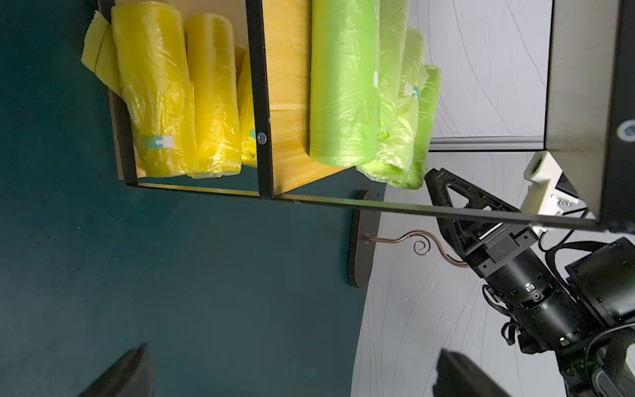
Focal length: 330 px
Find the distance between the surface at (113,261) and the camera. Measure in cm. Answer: approx. 29.3 cm
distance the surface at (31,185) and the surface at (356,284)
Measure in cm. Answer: approx. 64.2 cm
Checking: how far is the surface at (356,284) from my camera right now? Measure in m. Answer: approx. 0.769 m
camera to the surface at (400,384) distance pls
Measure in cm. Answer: approx. 81.6 cm
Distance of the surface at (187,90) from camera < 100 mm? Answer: no
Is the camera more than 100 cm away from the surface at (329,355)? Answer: no
